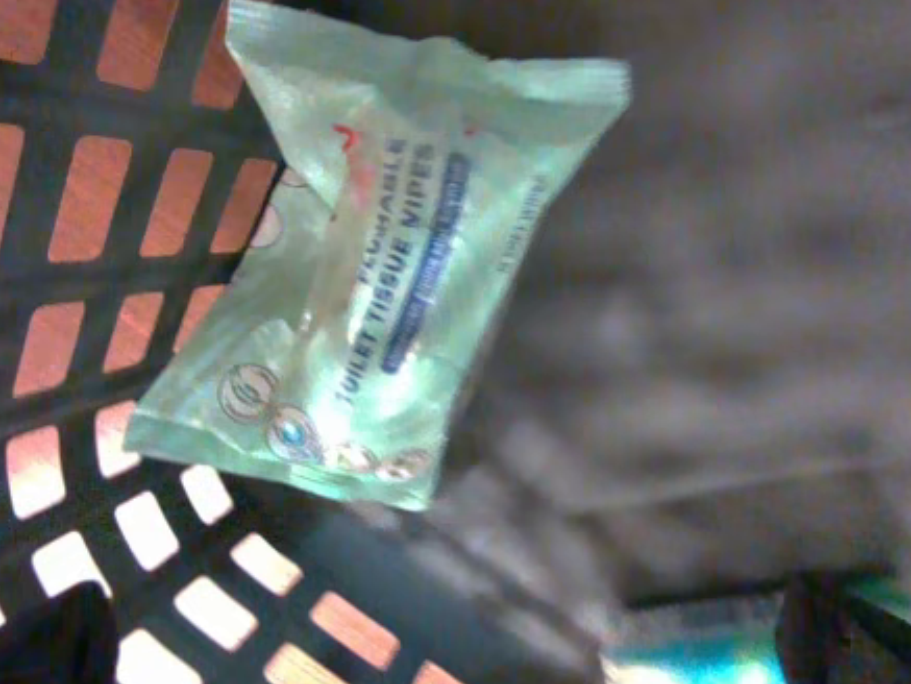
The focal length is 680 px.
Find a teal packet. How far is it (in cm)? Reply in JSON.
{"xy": [438, 136], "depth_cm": 13.8}
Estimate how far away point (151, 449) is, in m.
0.163
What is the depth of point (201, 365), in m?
0.168
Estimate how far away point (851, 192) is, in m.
0.168
